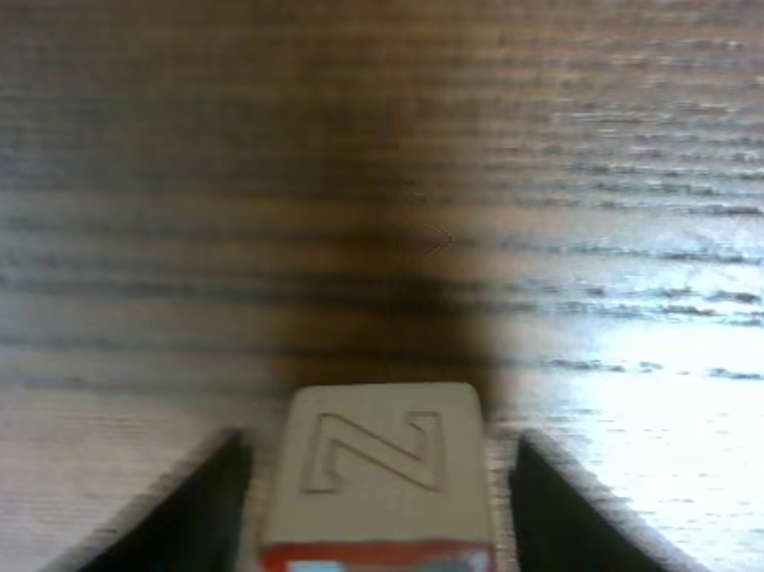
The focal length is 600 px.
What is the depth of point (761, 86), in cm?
7.7
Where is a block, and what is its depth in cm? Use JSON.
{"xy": [377, 508], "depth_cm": 7.6}
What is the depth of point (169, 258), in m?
0.092
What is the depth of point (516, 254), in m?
0.088
